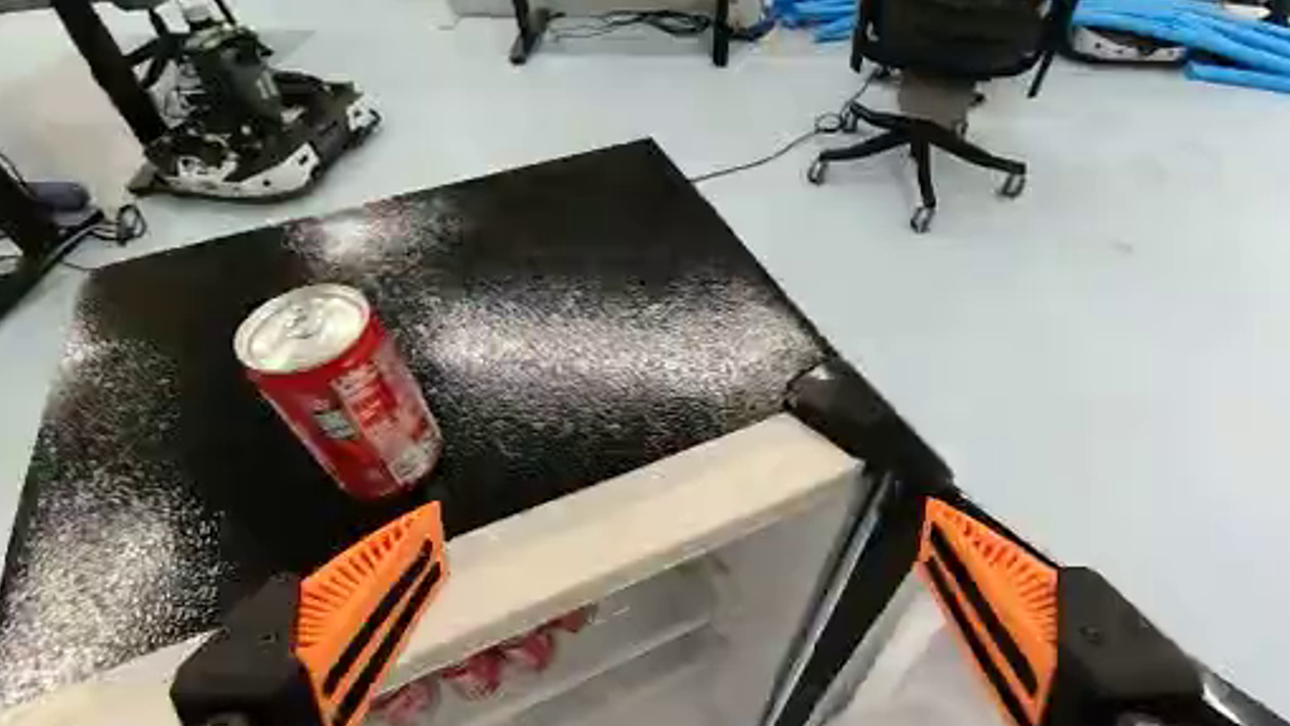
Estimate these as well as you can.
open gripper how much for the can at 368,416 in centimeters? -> 5.9
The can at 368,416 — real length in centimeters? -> 11.1
